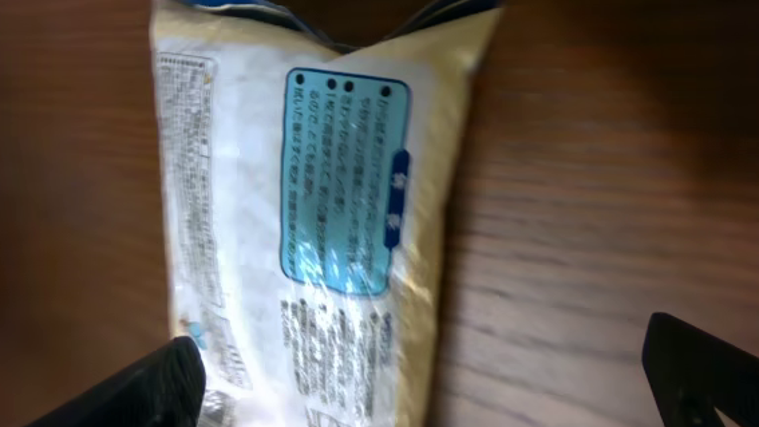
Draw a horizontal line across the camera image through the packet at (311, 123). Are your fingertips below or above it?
below
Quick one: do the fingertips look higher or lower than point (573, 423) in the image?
higher
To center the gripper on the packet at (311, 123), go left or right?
left
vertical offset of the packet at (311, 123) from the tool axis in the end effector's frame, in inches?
1.6 inches up
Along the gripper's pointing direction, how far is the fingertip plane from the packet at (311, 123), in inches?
1.9 inches
